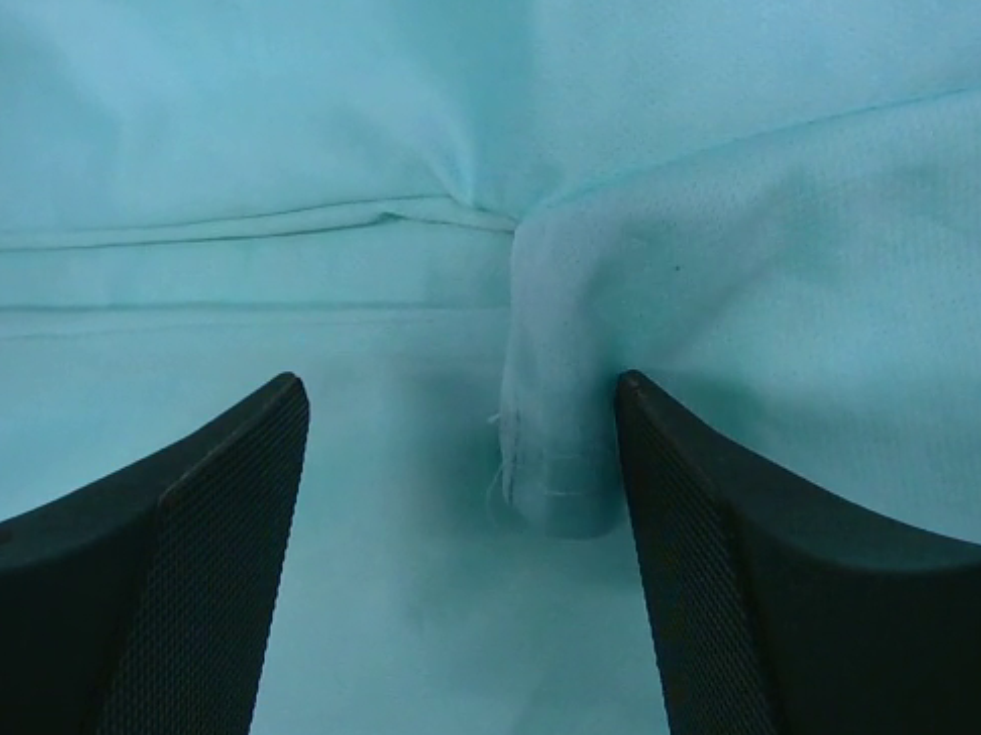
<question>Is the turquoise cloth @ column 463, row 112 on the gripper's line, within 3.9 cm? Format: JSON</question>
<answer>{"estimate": true}</answer>
